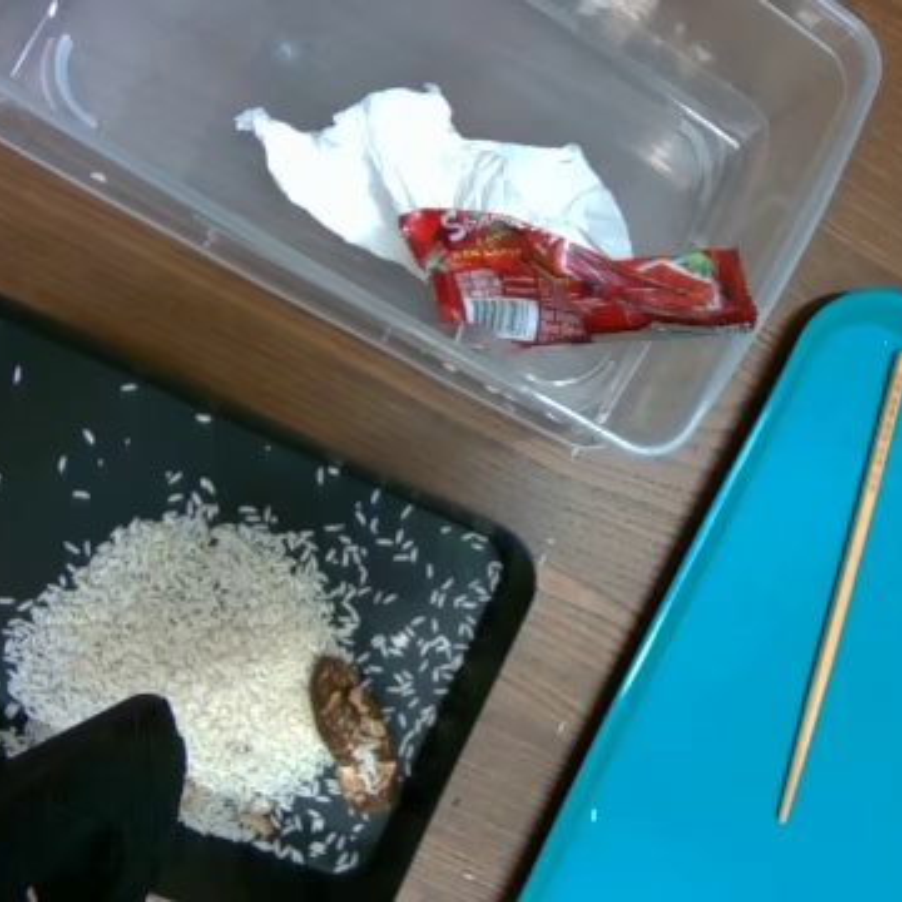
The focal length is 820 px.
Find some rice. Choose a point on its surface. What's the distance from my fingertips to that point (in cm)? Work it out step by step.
Where the fingertips would meet: pixel (566, 741), depth ~ 9.5 cm
Rice: pixel (189, 617), depth ~ 34.7 cm
Ahead = object depth - fingertip depth = 34.7 - 9.5 = 25.2 cm
Right of the fingertips ~ -16.4 cm
Down from the fingertips ~ 3.6 cm
Straight-line distance = sqrt(ahead**2 + right**2 + down**2) = sqrt(25.2**2 + (-16.4)**2 + 3.6**2) = 30.3 cm
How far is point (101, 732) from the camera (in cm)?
8.1
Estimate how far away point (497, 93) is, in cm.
37.3
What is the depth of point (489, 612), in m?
0.37
